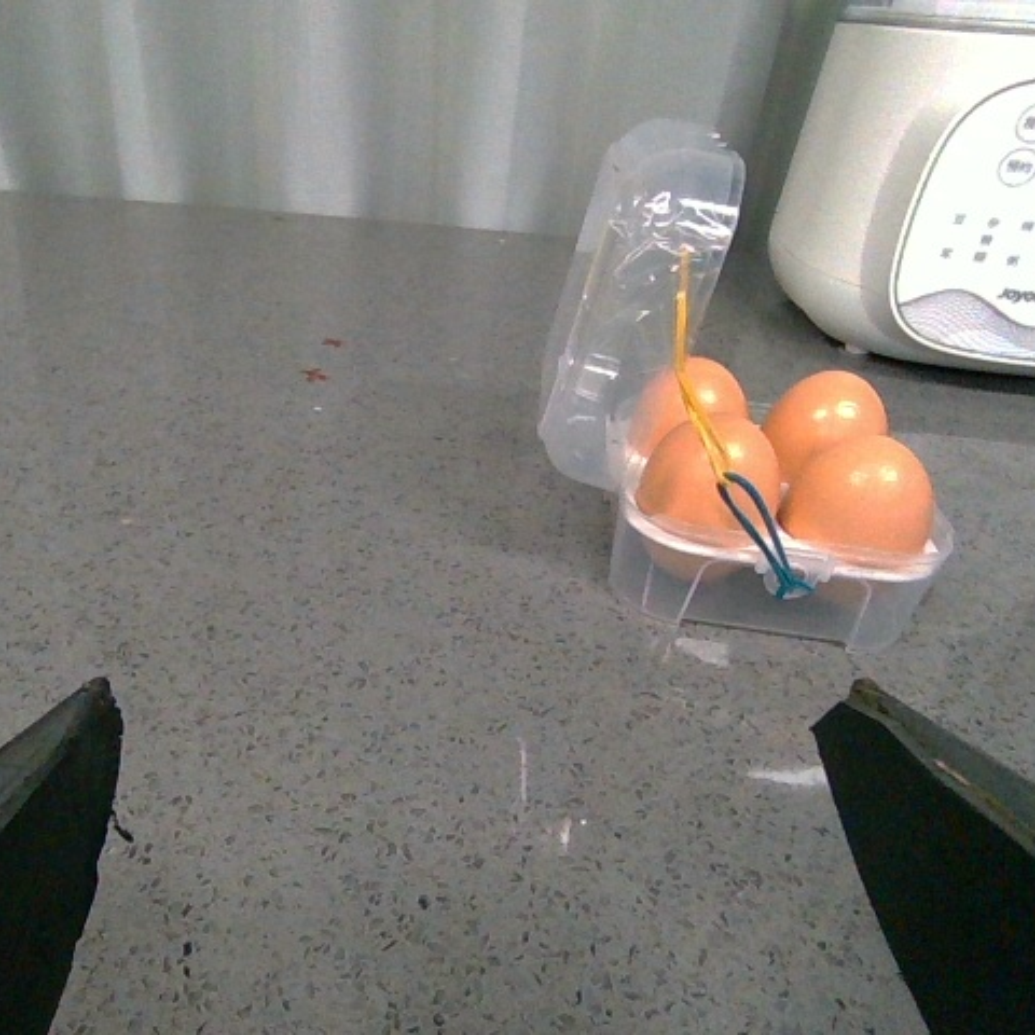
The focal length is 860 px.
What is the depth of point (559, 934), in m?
0.185
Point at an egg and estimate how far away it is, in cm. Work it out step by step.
Pixel: (861, 497)
Opposite edges: (839, 556), (892, 438)
Span in pixels = √((892 - 839)² + (556 - 438)²) = 129 px
True span ≈ 4.0 cm
Depth = focal length × true span / span in pixels = 860 × 4.0 / 129 = 26.7 cm
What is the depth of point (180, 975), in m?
0.173
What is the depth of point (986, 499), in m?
0.364
